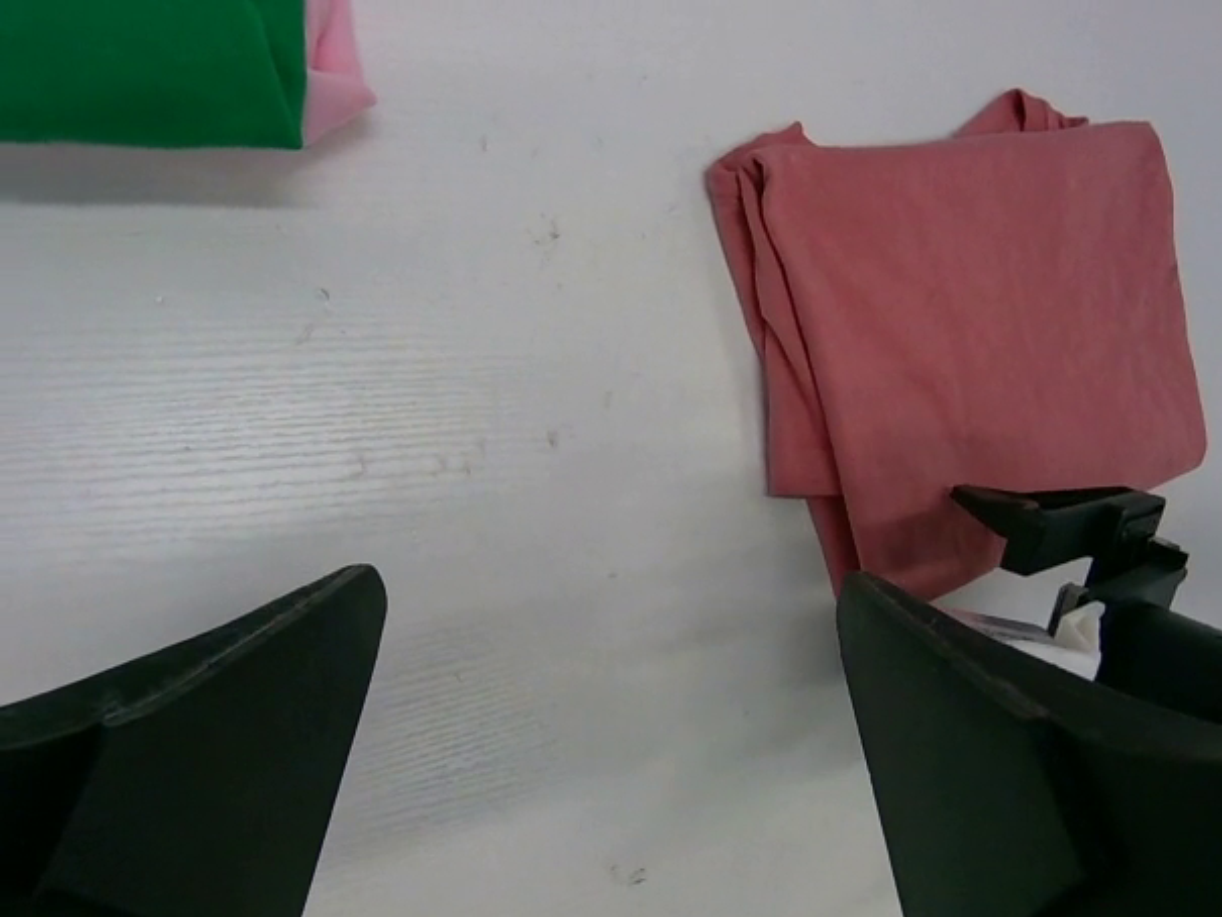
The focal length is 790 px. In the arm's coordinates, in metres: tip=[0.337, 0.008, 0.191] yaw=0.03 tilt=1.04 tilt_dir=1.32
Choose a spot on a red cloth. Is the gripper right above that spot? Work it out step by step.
Red cloth: at (962, 301)
Spot straight below the gripper: (430, 576)
Gap right in the picture ≈ 0.249 m
Gap up in the picture ≈ 0.136 m
Picture right, in the arm's axes = (cos(yaw), sin(yaw)) = (cos(0.03), sin(0.03)) = (1.000, 0.030)
Picture up, in the arm's axes = (-sin(yaw), cos(yaw)) = (-0.030, 1.000)
Move = gap right · picture right + gap up · picture up = 0.249 · (1.000, 0.030) + 0.136 · (-0.030, 1.000) = (0.245, 0.143) m
Target = tip + move = (0.337, 0.008) + (0.245, 0.143) = (0.582, 0.151) m
Length of the move = √(0.245² + 0.143²) = 0.284 m
Lined up (within 0.02 m)? 0.284 ≥ 0.02, so no
